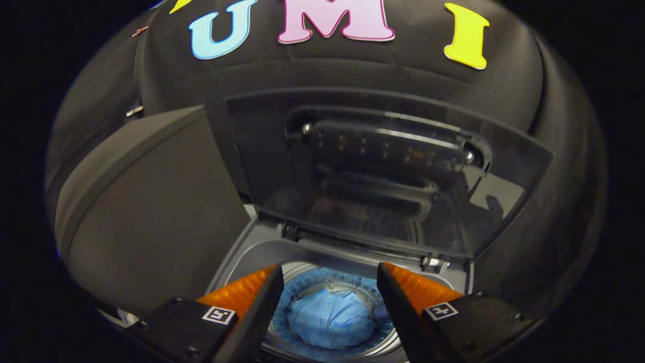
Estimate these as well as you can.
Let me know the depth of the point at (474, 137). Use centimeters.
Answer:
11.5 centimeters.
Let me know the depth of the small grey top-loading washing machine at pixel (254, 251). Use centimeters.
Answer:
26.8 centimeters.
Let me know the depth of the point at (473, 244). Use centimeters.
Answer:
20.1 centimeters.
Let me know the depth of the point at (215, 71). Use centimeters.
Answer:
54.9 centimeters.
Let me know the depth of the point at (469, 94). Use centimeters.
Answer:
41.8 centimeters.
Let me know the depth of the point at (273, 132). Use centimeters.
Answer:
18.8 centimeters.
